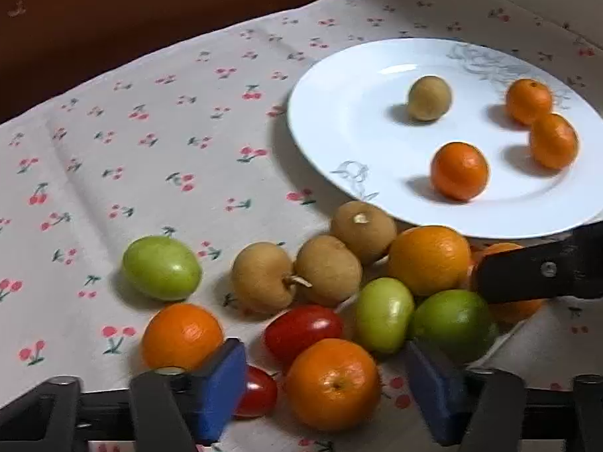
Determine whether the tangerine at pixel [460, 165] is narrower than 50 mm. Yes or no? yes
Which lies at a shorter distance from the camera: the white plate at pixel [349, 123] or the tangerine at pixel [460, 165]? tangerine
